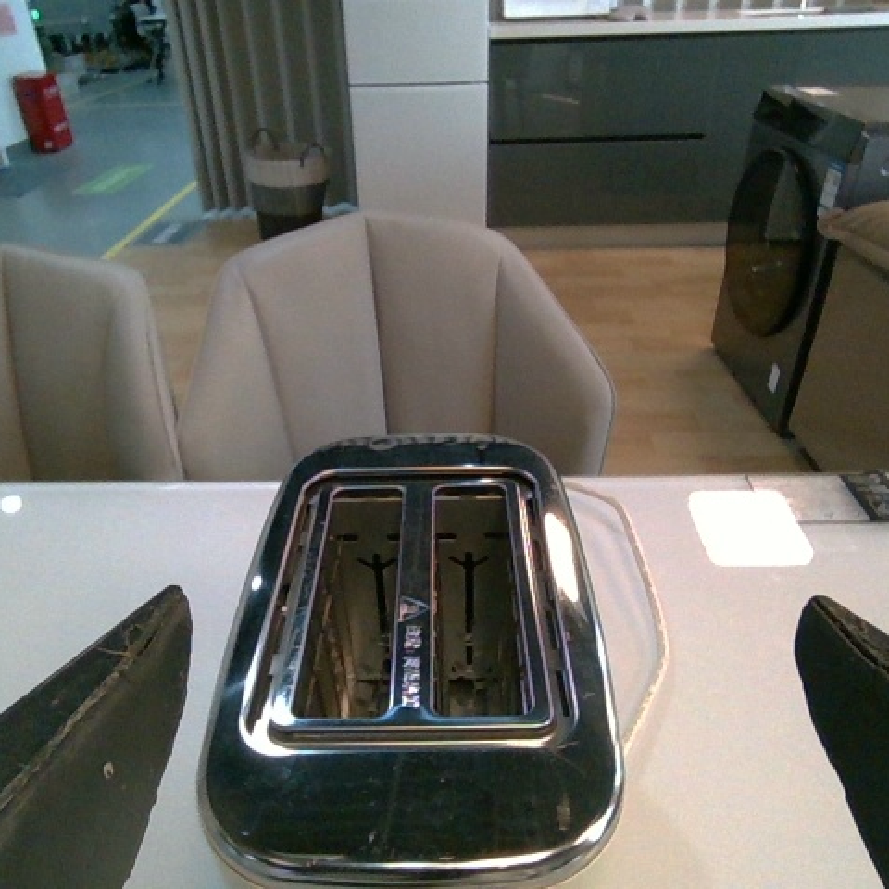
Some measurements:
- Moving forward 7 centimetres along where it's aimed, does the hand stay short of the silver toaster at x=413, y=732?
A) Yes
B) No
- A
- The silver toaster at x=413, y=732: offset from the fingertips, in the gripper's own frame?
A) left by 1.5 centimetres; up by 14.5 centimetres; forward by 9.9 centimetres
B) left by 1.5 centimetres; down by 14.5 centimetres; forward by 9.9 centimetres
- B
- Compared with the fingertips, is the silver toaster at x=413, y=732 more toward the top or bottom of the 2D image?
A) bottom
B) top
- A
